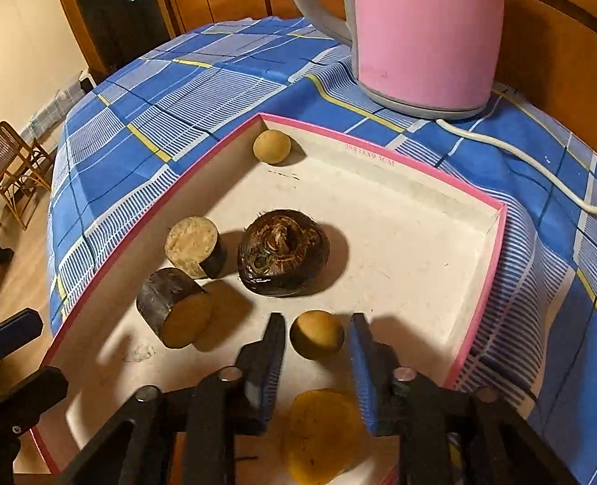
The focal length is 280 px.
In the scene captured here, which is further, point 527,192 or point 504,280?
point 527,192

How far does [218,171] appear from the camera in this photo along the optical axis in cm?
19.5

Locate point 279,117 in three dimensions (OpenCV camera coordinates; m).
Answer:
(-0.015, -0.092, 0.194)

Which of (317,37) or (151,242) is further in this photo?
(317,37)

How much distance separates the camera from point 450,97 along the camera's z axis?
190 millimetres

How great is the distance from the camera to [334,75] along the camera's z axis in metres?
0.259

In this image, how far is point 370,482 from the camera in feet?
0.296

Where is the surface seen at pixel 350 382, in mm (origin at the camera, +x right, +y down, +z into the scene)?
(25, 68, 122)

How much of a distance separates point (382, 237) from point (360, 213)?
0.022 meters

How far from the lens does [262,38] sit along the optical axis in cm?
41.5

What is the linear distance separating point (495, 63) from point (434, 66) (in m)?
0.070

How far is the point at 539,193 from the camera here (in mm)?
157

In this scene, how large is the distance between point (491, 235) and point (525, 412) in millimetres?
100

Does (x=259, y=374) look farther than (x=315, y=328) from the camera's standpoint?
No

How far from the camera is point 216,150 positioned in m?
0.188

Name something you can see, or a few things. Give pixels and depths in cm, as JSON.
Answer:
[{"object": "small round fruit", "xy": [316, 334], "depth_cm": 11.5}, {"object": "pink-edged tray", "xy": [481, 264], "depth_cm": 12.8}]

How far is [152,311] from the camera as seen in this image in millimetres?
121

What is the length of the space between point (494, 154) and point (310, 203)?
157mm
